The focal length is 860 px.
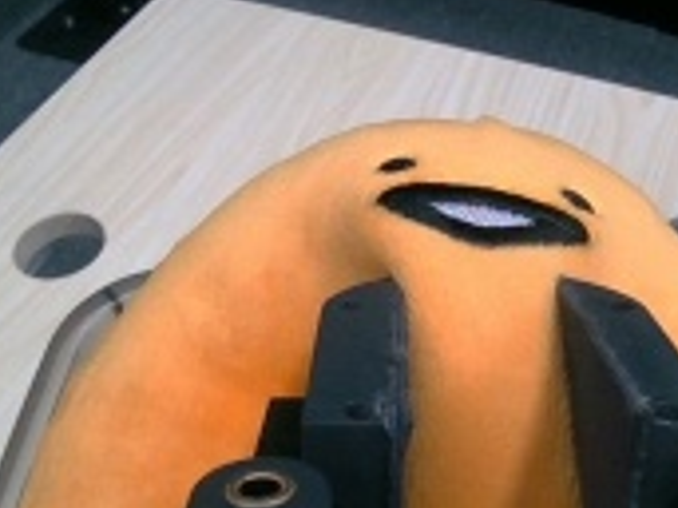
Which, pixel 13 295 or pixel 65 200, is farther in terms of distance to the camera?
pixel 65 200

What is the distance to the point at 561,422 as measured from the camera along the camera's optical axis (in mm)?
92

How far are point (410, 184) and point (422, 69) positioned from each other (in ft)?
1.531

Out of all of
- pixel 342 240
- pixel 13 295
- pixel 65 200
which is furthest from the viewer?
pixel 65 200

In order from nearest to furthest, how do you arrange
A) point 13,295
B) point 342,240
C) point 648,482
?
point 648,482 → point 342,240 → point 13,295

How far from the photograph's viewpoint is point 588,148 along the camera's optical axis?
51.3 cm

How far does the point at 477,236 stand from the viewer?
0.110 metres

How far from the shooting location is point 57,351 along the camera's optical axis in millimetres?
279

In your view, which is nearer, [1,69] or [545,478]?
[545,478]

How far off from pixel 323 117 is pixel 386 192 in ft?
1.419

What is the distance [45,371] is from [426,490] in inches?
8.21

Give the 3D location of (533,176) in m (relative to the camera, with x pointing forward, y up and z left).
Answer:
(0.126, 0.011, -0.029)

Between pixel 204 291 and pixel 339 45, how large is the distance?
49.3 cm

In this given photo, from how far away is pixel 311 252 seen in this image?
0.401 feet

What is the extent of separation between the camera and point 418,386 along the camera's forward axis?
0.307 ft

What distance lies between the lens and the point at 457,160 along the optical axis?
0.129m

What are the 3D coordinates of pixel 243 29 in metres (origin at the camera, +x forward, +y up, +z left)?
(0.615, 0.156, 0.065)

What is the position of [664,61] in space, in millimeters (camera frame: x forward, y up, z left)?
(1507, 342, -579)

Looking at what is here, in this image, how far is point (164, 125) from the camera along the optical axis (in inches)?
21.71

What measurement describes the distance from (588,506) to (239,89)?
50.9 cm

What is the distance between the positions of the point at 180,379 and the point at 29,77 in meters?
1.776

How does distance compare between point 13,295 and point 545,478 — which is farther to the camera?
point 13,295

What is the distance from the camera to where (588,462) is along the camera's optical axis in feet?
0.281
